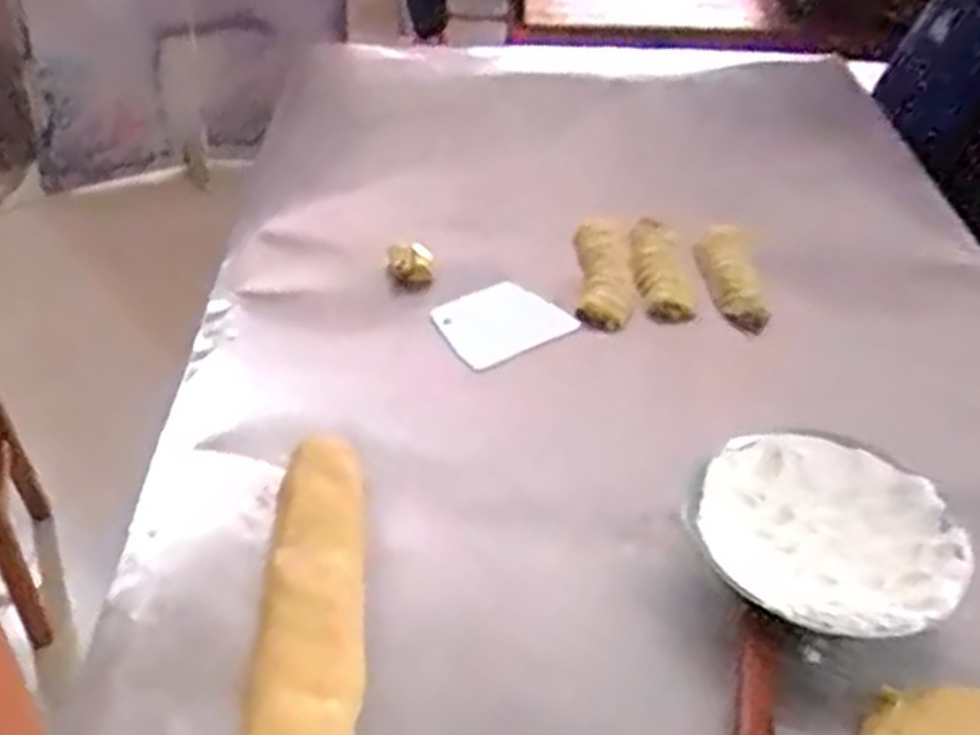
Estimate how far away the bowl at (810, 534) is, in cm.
77.6
